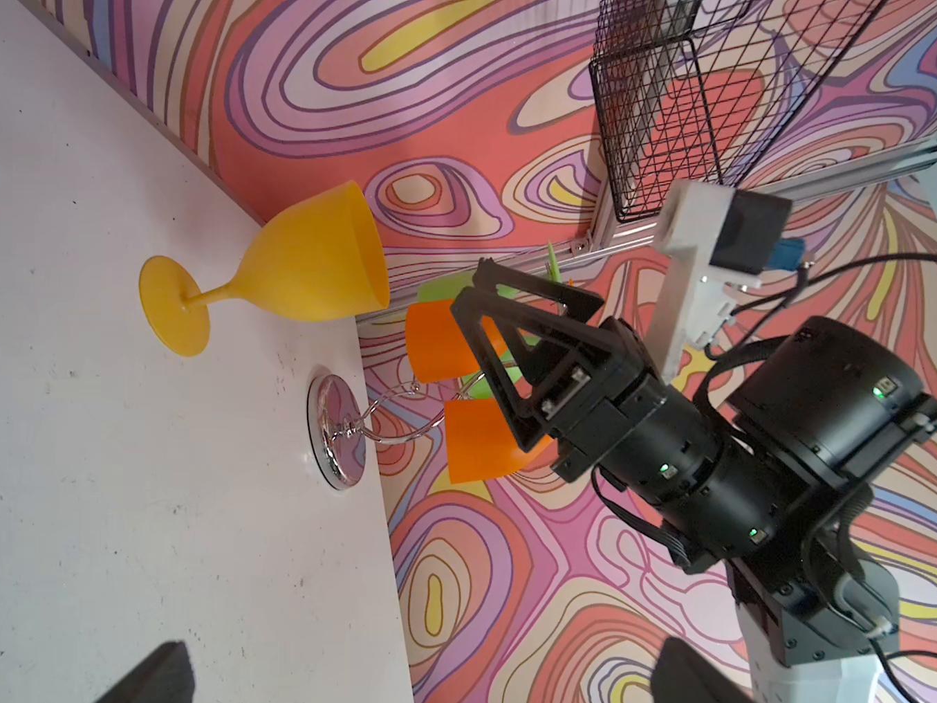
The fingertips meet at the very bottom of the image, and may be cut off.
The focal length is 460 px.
Input: Gripper-frame vertical error to the yellow goblet at (311, 271)?
A: up by 1in
B: down by 1in
Output: A: up by 1in
Input: Find the depth of the yellow goblet at (311, 271).
A: 54in
B: 113in
C: 26in
D: 12in
Output: D: 12in
